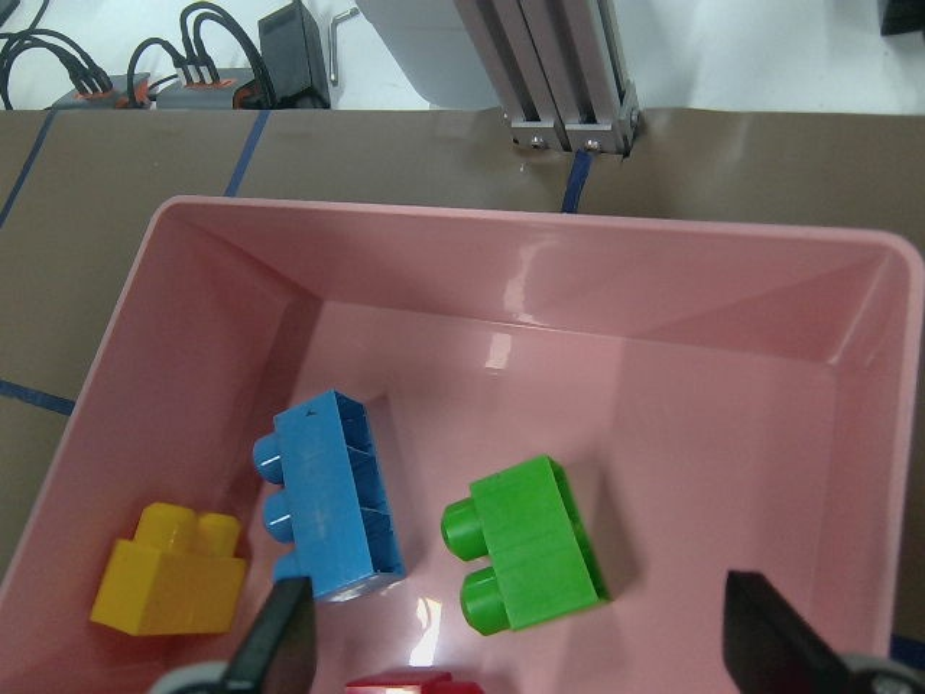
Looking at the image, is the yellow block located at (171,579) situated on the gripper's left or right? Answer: Left, no doubt.
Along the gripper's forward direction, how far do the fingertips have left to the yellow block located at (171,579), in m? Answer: Around 0.146 metres to go.
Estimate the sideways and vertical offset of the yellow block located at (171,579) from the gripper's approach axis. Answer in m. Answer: Shift 0.150 metres left and 0.067 metres down.
